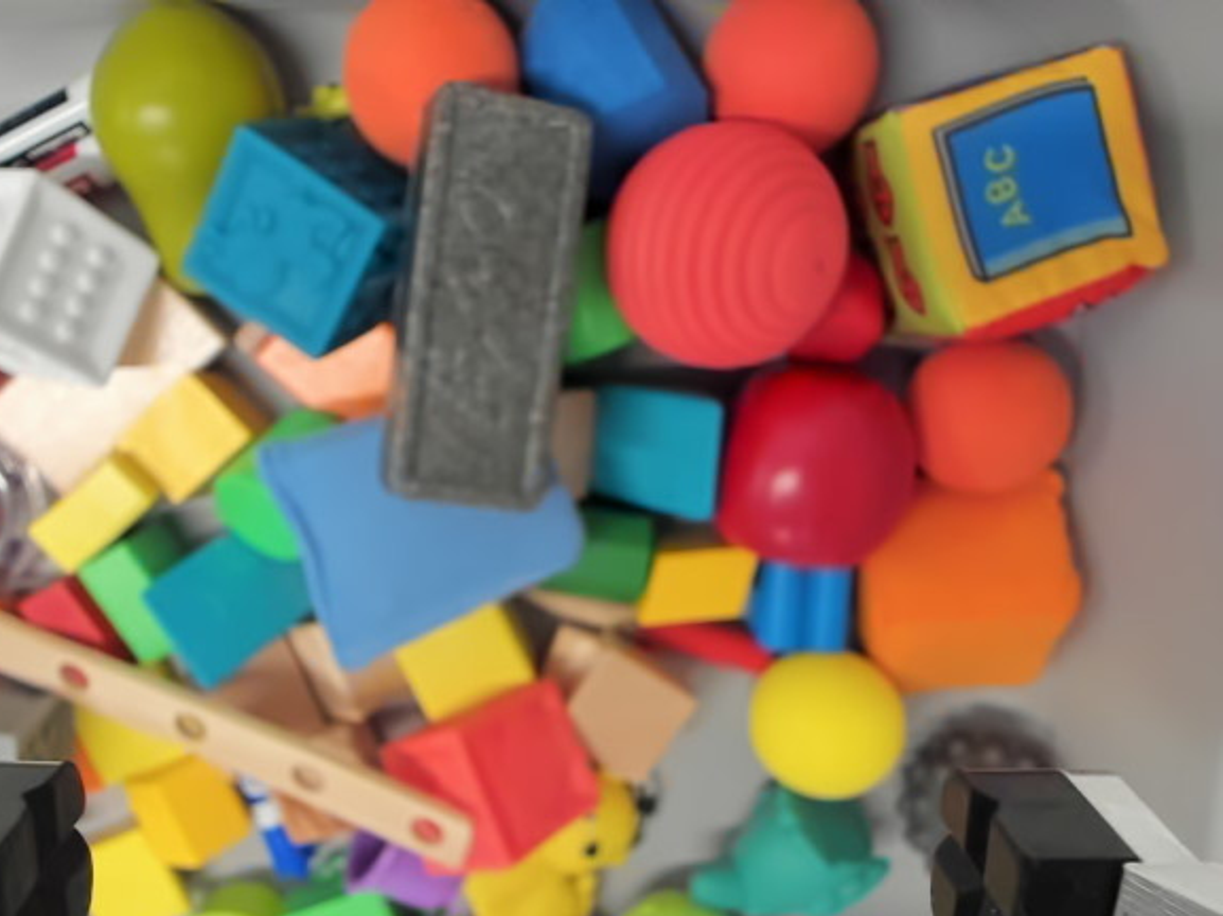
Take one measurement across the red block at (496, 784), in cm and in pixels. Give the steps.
True span ≈ 5.7 cm
Edges: (465, 713), (527, 852)
Apparent span = √((527 - 465)² + (852 - 713)²) = 152 px
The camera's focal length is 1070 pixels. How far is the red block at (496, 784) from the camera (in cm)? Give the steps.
Depth = focal length · true span / apparent span = 1070 · 5.7 / 152 = 40.1 cm
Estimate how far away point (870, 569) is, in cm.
42.7
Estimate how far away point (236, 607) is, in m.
0.42
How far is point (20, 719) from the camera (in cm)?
40.9
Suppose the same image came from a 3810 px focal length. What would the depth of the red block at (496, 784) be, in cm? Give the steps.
Depth = focal length · true span / apparent span = 3810 · 5.7 / 152 = 142.9 cm
